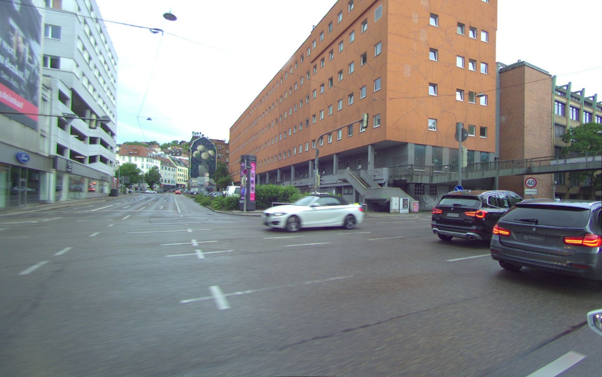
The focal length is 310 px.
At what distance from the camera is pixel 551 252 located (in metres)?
4.59

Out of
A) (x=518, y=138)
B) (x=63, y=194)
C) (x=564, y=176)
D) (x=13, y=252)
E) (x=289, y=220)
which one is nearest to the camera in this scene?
(x=13, y=252)

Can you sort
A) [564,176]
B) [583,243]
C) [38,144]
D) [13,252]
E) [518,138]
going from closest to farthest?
[583,243] < [13,252] < [38,144] < [518,138] < [564,176]

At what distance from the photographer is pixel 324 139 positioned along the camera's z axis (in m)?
46.2

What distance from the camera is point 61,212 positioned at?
19.3 meters

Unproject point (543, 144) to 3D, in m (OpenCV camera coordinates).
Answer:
(34.84, -6.40, 44.83)

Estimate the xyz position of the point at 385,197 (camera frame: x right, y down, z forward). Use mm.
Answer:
(7968, 659, 29886)

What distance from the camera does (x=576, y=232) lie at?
176 inches

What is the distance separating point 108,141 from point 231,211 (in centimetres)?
4731

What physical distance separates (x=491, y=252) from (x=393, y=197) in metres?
25.2

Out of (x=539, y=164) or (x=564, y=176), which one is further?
(x=564, y=176)

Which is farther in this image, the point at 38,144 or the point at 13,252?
the point at 38,144

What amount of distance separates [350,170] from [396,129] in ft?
24.0

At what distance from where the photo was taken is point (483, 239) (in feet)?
17.1

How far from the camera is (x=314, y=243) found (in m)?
8.66

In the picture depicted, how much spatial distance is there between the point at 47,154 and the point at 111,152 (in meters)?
33.3

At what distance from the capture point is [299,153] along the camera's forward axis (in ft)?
180

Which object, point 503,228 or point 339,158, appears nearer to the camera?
point 503,228

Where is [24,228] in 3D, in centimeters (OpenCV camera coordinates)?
(-970, 128, 1074)

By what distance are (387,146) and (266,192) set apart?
55.2 ft

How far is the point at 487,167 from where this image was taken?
1570 inches

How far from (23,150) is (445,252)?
1261 inches

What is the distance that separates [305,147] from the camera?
53.6 meters
